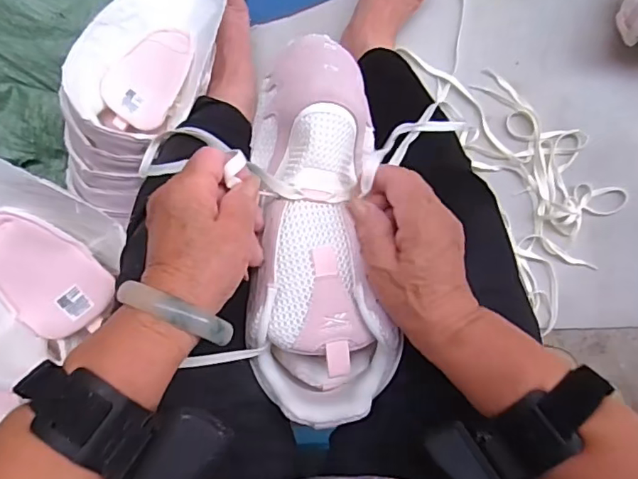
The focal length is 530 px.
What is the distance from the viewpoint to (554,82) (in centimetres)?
74.4

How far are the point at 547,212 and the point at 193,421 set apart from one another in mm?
612

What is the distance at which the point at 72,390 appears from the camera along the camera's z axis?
0.820 feet

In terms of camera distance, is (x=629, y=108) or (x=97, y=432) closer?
(x=97, y=432)

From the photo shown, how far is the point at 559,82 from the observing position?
29.33 inches

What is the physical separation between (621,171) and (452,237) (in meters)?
0.555

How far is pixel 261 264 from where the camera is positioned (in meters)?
0.341

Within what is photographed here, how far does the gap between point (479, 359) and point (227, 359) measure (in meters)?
0.158

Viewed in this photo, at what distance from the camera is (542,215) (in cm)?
72.6

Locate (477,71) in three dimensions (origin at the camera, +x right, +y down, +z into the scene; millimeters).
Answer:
(220, -233, 728)

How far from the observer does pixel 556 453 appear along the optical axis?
0.276 m

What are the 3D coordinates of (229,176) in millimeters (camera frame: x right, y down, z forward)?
(-56, -39, 325)

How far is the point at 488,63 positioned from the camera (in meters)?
0.734

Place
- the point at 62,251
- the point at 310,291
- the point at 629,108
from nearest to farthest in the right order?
the point at 310,291
the point at 62,251
the point at 629,108

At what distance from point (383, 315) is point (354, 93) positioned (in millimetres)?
156

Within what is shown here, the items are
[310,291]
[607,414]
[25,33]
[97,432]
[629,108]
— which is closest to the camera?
[97,432]

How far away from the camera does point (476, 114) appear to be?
0.727 m

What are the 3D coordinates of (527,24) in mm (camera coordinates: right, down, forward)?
(291, -300, 734)

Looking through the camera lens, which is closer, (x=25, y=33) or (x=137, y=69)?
(x=137, y=69)

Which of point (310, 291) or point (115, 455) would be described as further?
point (310, 291)

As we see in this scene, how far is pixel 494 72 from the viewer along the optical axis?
0.734 meters

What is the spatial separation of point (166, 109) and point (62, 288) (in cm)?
24.4

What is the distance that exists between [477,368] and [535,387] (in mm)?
31
